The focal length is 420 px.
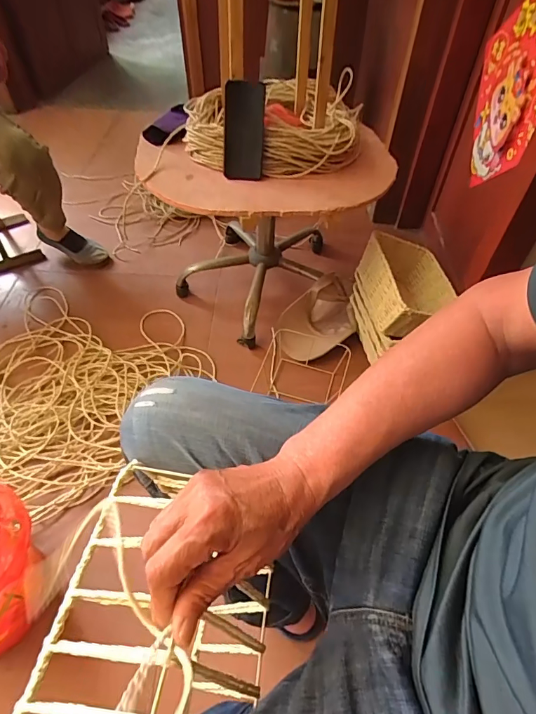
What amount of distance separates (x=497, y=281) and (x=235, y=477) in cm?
28.7

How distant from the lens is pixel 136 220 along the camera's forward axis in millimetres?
1383

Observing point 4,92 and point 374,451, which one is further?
point 4,92

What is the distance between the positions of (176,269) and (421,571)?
3.641 feet

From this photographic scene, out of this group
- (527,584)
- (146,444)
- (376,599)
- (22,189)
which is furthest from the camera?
(22,189)

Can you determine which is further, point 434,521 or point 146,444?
point 146,444

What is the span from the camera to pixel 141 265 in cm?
127.4

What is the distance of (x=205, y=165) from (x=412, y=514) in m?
0.741

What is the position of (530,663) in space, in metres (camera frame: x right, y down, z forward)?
(0.149, 0.173, 0.238)

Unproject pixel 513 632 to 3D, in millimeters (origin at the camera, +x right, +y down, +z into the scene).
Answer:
(149, 168, 255)

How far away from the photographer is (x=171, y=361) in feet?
3.372

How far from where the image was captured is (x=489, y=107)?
95.6 centimetres

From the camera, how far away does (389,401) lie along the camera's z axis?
0.358 m

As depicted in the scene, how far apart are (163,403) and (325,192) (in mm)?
566

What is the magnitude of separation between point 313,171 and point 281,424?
24.06 inches

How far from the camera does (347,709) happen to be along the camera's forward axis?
0.306 metres

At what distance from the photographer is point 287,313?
1.142 m

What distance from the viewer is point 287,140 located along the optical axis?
0.796m

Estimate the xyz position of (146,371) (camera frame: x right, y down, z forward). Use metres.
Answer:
(-0.290, 0.033, 1.003)

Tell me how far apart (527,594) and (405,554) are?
112mm

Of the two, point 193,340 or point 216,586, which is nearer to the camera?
point 216,586

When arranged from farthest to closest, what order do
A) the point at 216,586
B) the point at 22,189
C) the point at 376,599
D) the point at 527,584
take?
the point at 22,189
the point at 376,599
the point at 216,586
the point at 527,584

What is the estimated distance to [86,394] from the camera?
949 mm
